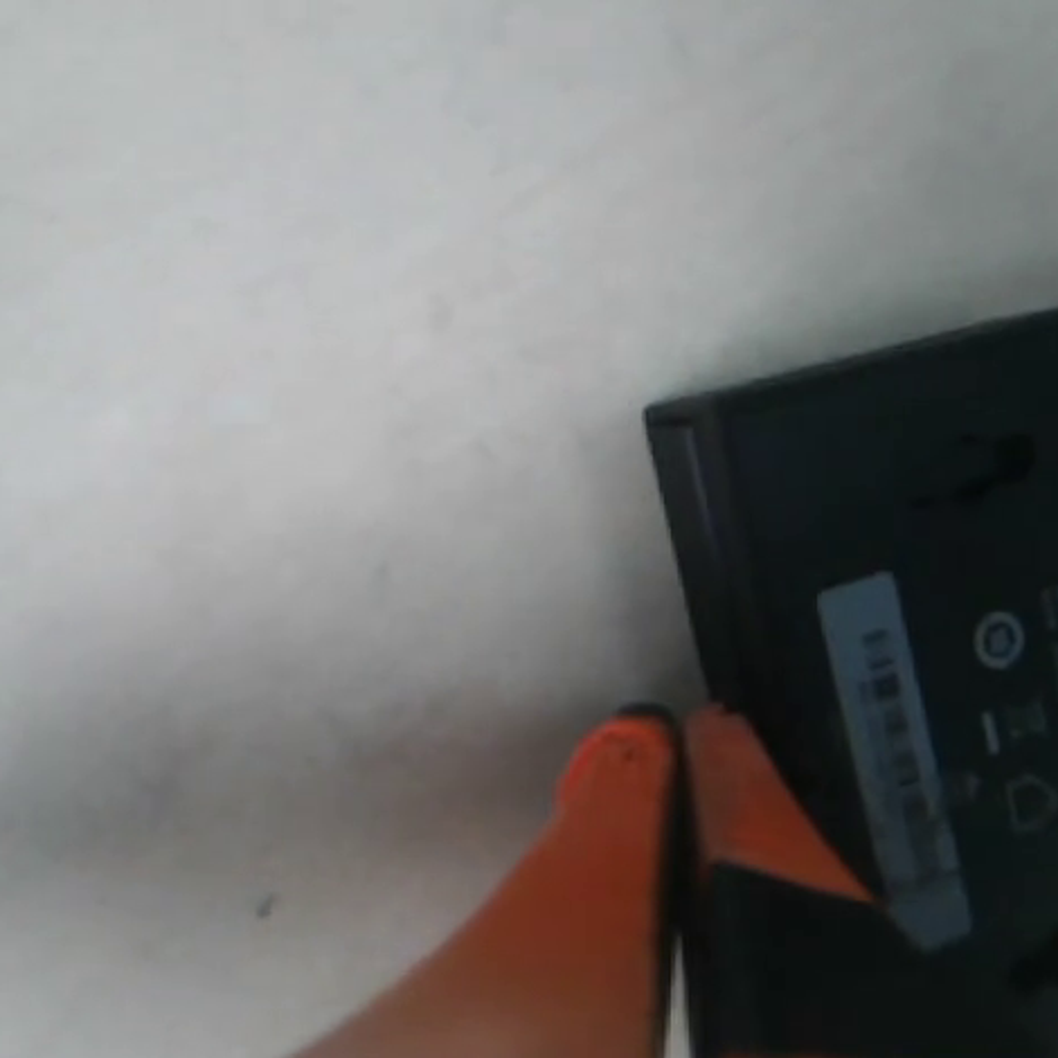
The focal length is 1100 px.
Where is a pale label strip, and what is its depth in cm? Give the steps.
Location: (892, 746)
Edges: (853, 581), (937, 947)
Span in pixels = √((937 − 853)² + (947 − 581)²) = 376 px
Actual span ≈ 3.8 cm
Depth = focal length × actual span ÷ span in pixels = 1100 × 3.8 ÷ 376 = 11.1 cm
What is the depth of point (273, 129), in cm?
11.5
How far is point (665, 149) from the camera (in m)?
0.129
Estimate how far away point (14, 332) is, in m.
0.108
